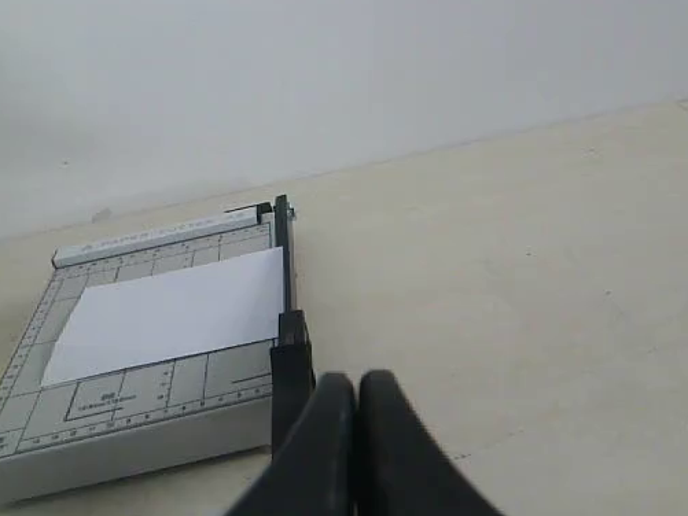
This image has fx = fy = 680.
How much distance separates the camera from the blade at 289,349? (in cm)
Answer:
approximately 35.0 cm
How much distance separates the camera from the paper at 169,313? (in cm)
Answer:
approximately 45.5 cm
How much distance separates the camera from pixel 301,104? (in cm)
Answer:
approximately 66.0 cm
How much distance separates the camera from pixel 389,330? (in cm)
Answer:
approximately 45.6 cm
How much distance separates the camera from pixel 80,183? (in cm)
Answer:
approximately 68.5 cm
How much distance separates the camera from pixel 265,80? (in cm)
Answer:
approximately 64.4 cm
